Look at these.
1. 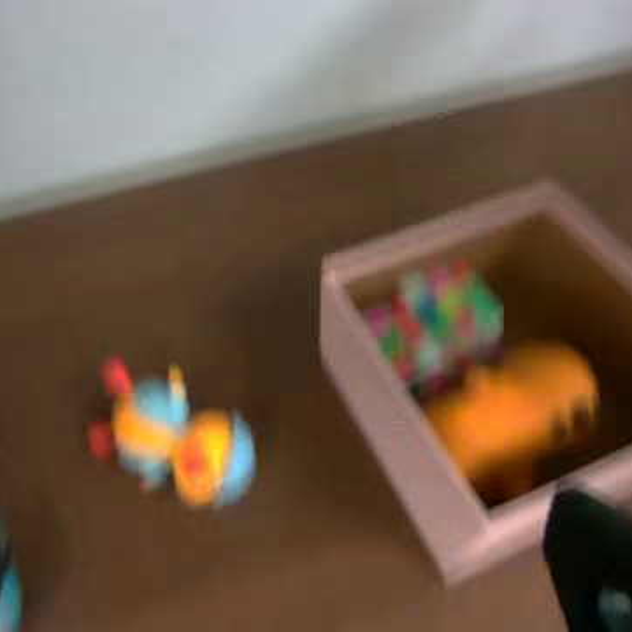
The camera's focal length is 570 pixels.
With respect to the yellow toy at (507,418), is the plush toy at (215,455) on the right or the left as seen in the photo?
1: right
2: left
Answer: 2
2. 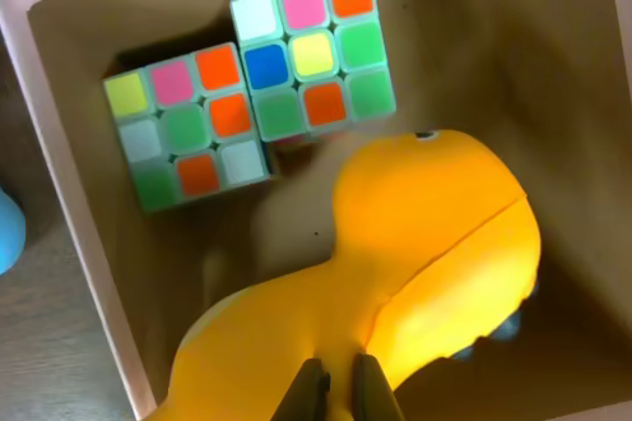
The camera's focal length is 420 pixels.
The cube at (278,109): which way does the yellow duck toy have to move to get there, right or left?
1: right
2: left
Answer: 2
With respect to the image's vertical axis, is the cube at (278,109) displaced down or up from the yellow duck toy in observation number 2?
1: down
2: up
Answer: 2
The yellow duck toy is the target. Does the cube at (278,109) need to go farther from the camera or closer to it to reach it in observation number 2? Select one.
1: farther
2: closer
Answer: 2
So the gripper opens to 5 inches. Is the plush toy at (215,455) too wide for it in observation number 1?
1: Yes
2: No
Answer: 2
